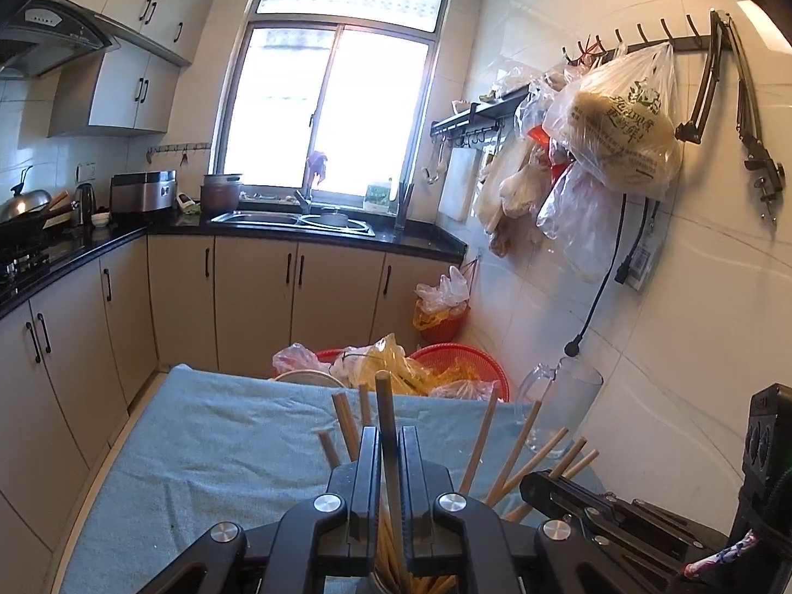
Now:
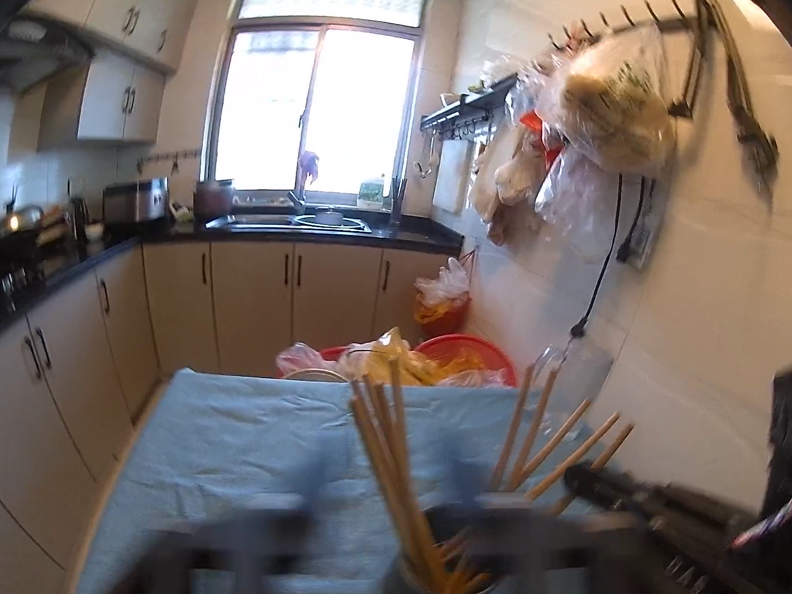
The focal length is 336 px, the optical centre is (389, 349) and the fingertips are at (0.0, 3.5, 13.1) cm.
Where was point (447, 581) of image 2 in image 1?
[417, 589]
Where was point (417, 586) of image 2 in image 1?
[388, 593]
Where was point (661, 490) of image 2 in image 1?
[622, 506]
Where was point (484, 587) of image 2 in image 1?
out of view
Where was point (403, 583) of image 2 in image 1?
[375, 589]
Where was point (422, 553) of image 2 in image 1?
[393, 562]
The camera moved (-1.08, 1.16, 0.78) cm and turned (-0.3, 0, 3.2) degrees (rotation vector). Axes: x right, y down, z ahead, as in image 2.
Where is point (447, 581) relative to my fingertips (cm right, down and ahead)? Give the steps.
In image 1: (417, 589)
Lens distortion: too large to triangulate
Depth by eye ≈ 20.4 cm
Right of the camera ≈ 4.3 cm
Down from the camera ≈ 17.3 cm
Offset = (right, down, depth) − fingertips = (4.3, 17.3, 20.4) − (0.0, 3.5, 13.1) = (4.3, 13.8, 7.3) cm
Would closing now pinch that exact spot? no
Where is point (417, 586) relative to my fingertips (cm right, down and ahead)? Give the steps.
In image 1: (388, 593)
Lens distortion: too large to triangulate
Depth by eye ≈ 17.7 cm
Right of the camera ≈ 1.8 cm
Down from the camera ≈ 15.3 cm
Offset = (right, down, depth) − fingertips = (1.8, 15.3, 17.7) − (0.0, 3.5, 13.1) = (1.8, 11.8, 4.6) cm
Would closing now pinch that exact spot? no
